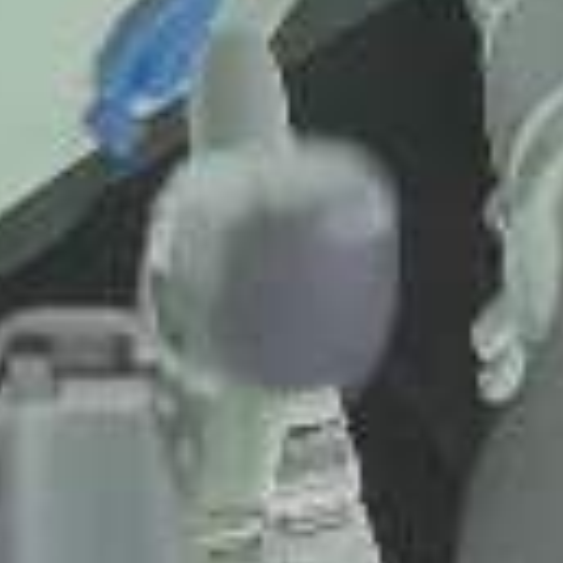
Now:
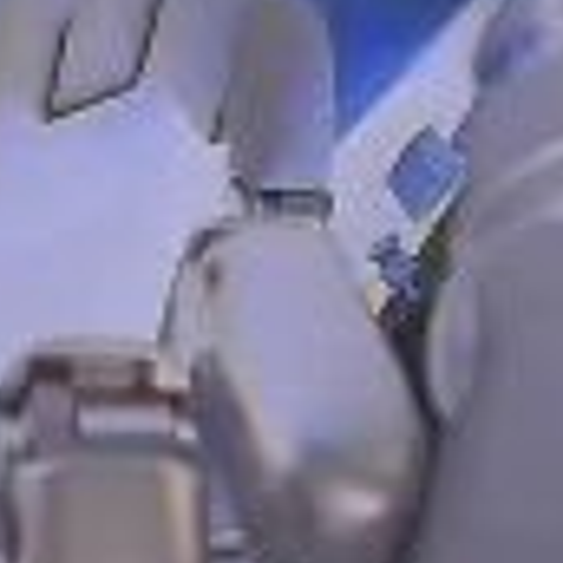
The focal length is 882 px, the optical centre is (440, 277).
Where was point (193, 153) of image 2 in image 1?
out of view
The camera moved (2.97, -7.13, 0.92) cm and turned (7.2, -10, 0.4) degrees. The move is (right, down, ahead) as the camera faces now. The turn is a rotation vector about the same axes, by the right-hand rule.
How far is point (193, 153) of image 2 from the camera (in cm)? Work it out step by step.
Same point in image 1: out of view, so can't triangulate
Estimated depth ≈ 19.5 cm
